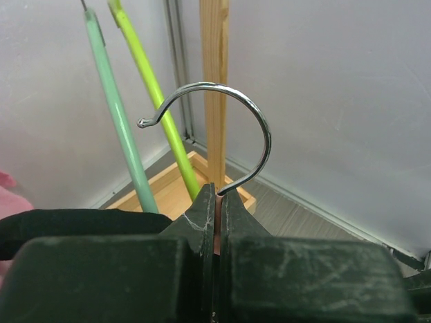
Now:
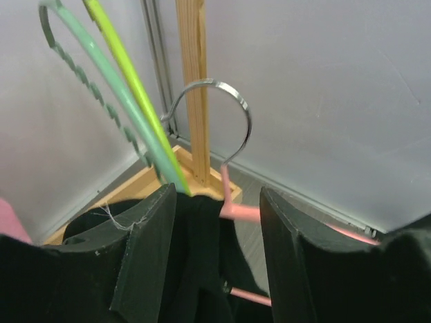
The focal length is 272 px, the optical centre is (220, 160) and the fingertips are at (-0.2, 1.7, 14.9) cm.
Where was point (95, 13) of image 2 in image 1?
[121, 23]
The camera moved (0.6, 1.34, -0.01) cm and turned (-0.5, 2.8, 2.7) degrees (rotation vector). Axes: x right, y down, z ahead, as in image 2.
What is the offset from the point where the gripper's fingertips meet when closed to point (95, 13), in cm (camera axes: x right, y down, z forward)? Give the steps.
Same point in image 1: (121, 23)
Lens distortion: small
Without the rotation = (121, 23) rotated by (0.5, -2.8, -2.7) degrees = (99, 22)
Parallax in y = 22 - 13 = 9 px, too small to triangulate
Depth by eye ~ 26.9 cm
Right of the camera ~ -12.6 cm
Down from the camera ~ -14.7 cm
From the fingertips = (right, down, depth) - fingertips = (-12.6, -14.7, 26.9) - (-0.2, 1.7, 14.9) = (-12.4, -16.4, 12.0) cm
Between the fingers? no
